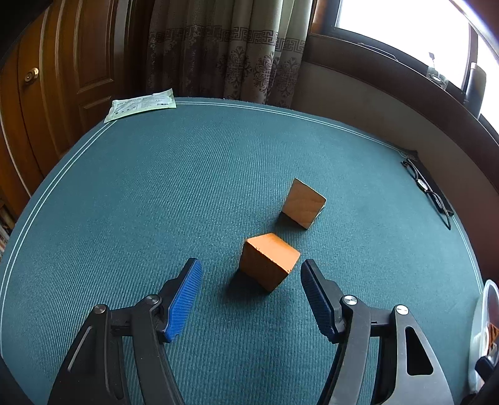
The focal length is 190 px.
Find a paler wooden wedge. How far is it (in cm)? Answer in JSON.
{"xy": [303, 203], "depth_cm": 14.9}
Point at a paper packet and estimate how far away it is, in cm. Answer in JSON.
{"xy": [139, 104], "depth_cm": 29.3}
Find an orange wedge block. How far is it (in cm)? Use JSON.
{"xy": [268, 261], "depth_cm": 10.4}
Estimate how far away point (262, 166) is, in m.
0.21
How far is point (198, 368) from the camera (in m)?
0.08
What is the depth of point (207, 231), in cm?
14.9
